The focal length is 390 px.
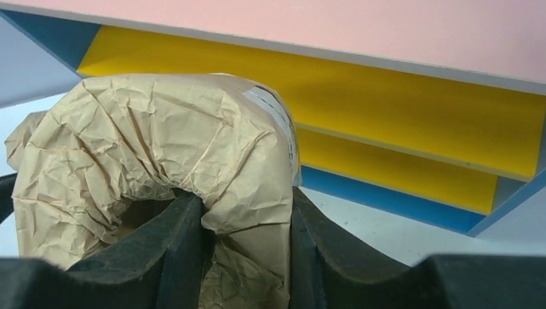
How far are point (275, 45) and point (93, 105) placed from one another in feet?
0.516

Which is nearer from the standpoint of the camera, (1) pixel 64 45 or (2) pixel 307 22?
(2) pixel 307 22

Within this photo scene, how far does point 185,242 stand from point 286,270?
0.030 meters

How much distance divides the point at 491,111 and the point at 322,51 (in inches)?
6.93

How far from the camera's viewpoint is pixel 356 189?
60.3 cm

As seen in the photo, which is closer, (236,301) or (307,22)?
(236,301)

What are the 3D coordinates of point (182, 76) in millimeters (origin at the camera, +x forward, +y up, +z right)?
(125, 25, -29)

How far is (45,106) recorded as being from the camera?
84.5 cm

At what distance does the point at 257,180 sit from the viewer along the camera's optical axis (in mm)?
112

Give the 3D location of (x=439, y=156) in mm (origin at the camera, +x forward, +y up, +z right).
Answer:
(331, -2, 138)

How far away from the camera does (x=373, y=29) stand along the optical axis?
0.771ft

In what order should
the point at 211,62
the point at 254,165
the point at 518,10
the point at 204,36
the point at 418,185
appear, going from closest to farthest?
the point at 254,165 < the point at 518,10 < the point at 204,36 < the point at 211,62 < the point at 418,185

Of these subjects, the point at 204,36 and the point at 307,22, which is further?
the point at 204,36

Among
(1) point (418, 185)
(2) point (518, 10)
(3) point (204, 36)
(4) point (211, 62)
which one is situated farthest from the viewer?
(1) point (418, 185)

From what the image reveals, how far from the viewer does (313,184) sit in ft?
2.042

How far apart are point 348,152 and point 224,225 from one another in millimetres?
387

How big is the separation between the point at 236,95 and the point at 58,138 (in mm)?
58

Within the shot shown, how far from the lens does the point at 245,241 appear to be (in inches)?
4.53

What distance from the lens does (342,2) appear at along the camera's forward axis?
24.7cm

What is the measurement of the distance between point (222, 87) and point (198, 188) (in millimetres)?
32

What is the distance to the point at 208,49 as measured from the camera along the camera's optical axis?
424 mm

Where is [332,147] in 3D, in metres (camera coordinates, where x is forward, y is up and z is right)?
(0.493, 0.009, 0.074)

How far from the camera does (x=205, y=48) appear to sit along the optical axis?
0.427 metres
